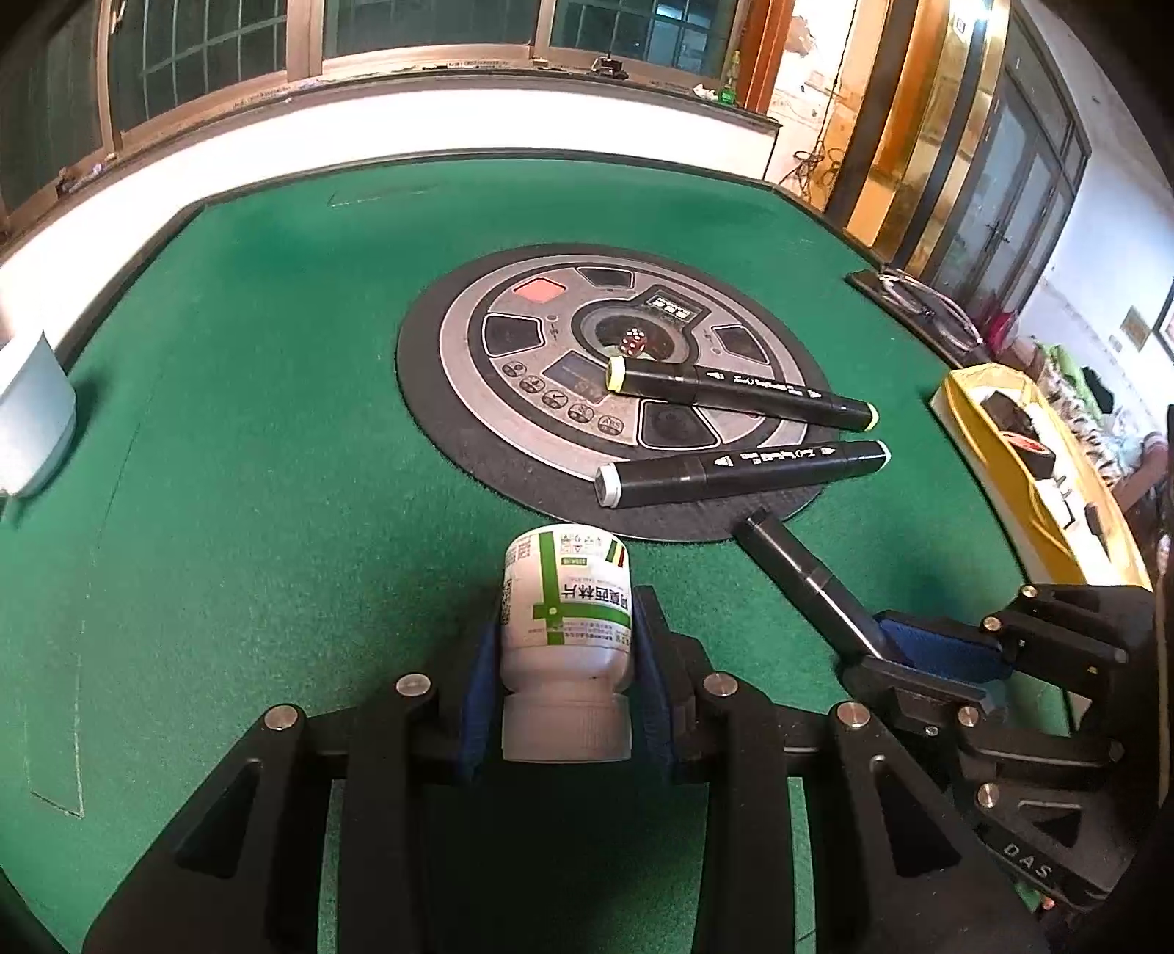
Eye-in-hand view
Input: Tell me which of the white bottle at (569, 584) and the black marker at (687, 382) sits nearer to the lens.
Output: the white bottle
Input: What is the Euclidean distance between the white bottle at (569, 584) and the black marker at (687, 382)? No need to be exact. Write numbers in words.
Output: eleven centimetres
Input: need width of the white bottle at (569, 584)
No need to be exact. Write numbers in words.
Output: three centimetres
